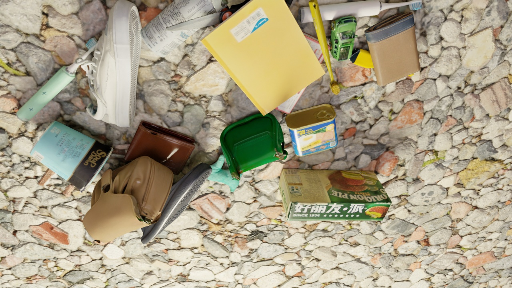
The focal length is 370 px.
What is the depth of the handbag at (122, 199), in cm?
74.9
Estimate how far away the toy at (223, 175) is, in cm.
83.6
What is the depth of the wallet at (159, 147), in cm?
77.6
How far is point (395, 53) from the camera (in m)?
0.67
